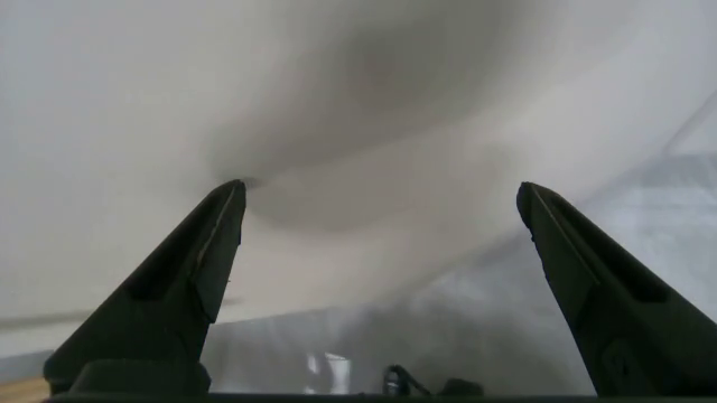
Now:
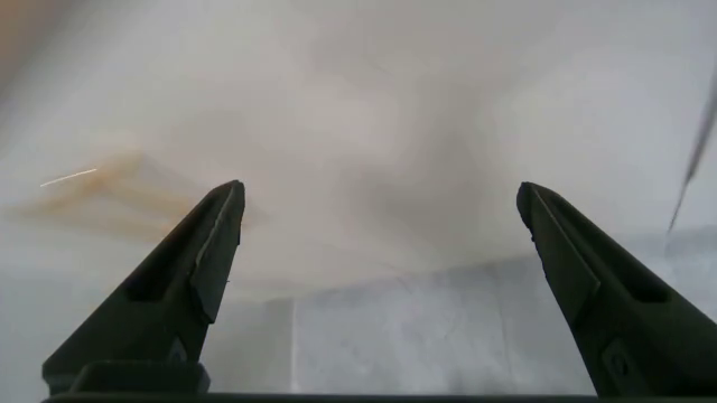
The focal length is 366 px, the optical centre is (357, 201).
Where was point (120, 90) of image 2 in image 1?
out of view
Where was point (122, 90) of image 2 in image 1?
out of view
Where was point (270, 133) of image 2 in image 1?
out of view
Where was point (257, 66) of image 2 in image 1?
out of view
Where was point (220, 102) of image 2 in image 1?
out of view
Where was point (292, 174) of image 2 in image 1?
out of view
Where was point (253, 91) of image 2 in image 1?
out of view
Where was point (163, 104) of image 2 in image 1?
out of view
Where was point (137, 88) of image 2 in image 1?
out of view
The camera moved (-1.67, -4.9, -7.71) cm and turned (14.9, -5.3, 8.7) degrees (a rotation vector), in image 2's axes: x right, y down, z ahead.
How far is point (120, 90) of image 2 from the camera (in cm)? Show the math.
Same point in image 1: out of view, so can't triangulate
Depth ~ 18.2 cm
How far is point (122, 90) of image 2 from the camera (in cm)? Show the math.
Same point in image 1: out of view, so can't triangulate
Depth ~ 18.2 cm
